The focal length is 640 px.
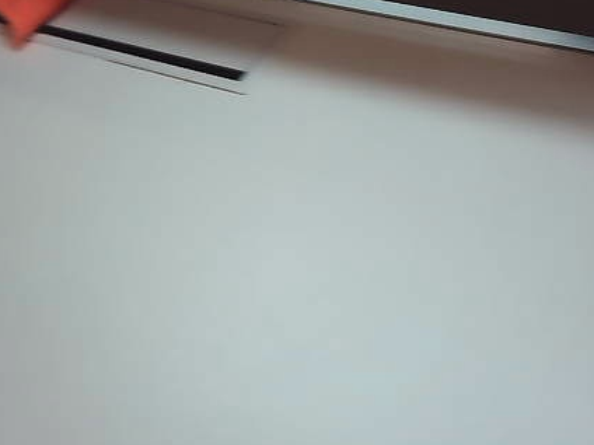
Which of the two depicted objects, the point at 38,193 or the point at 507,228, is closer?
the point at 507,228

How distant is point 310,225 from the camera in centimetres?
43.7

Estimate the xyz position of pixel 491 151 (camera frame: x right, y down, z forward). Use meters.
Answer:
(0.146, -0.053, 0.480)

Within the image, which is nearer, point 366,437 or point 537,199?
point 366,437

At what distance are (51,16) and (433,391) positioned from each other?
0.52 metres

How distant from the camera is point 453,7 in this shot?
0.57 m

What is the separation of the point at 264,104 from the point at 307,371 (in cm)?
25.1

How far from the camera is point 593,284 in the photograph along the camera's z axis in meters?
0.40

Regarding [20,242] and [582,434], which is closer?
[582,434]

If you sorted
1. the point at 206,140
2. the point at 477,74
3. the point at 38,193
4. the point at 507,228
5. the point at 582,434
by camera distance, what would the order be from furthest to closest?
the point at 477,74, the point at 206,140, the point at 38,193, the point at 507,228, the point at 582,434

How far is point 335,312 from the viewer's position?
38.8 cm

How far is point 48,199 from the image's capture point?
46.3 cm

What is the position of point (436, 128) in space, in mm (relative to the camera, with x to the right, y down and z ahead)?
(109, -74, 501)

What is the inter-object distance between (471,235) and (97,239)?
0.25m

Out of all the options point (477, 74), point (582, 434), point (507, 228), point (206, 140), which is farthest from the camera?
point (477, 74)

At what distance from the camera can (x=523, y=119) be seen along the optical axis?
0.50m

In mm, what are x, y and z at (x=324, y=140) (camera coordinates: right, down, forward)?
(21, -64, 497)

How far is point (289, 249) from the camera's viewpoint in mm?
423

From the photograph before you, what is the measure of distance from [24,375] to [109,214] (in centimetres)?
12.9

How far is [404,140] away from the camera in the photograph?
0.49 meters

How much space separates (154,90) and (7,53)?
0.525ft

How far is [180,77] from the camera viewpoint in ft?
1.84

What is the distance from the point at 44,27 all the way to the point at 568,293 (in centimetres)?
53.0
